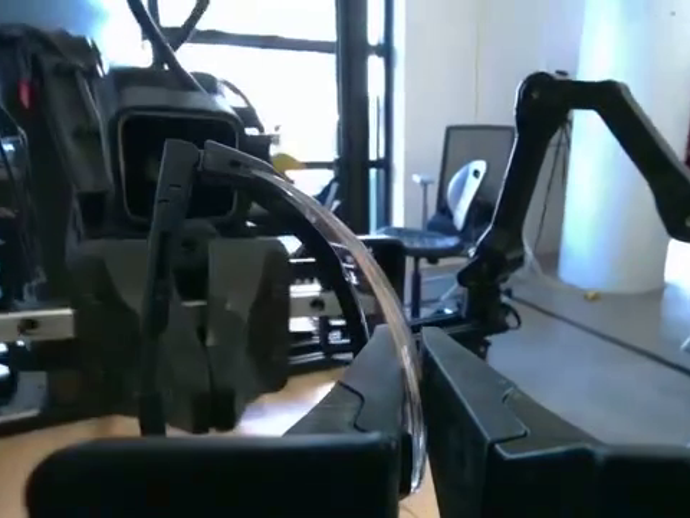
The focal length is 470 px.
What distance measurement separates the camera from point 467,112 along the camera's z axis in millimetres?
3360

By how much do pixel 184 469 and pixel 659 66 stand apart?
3.358 metres

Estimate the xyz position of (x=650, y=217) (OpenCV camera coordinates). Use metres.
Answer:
(1.953, -0.262, 2.899)

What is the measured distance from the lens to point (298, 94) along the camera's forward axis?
3719 millimetres

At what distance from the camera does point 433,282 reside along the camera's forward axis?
2.873m

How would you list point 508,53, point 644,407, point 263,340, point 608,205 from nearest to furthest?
point 263,340
point 644,407
point 608,205
point 508,53

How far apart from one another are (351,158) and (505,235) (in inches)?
10.53

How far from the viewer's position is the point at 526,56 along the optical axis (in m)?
3.350

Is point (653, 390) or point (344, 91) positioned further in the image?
point (653, 390)

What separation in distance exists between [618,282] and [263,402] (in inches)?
123.64

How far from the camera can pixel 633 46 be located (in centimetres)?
265.9

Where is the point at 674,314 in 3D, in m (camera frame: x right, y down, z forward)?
(2.018, 0.339, 2.760)

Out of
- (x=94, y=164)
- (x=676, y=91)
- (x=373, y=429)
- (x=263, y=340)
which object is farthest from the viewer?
(x=676, y=91)

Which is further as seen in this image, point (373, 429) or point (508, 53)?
point (508, 53)

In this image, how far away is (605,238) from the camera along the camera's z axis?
3.052 m

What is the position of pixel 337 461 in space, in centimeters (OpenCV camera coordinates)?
(-0.1, 1.5, 3.4)

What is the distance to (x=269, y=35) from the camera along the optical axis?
11.723ft

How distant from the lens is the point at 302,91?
3.716 meters

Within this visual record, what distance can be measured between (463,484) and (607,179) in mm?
3419

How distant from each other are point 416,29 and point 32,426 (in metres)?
3.286

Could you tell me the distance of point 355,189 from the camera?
638 millimetres

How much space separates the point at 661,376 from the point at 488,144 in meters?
1.511

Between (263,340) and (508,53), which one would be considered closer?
(263,340)
